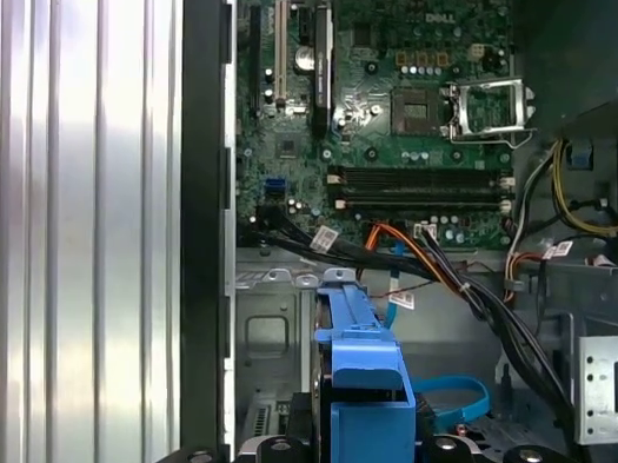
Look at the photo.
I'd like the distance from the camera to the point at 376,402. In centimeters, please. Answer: Around 11.9 centimeters.
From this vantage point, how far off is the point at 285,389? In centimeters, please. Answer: Around 40.2 centimeters.
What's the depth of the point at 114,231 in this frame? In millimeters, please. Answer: Around 406 millimeters.
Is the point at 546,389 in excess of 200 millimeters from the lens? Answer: Yes.
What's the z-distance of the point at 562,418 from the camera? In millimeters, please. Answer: Around 284 millimeters.
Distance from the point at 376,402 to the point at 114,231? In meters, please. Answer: Around 0.343 meters.
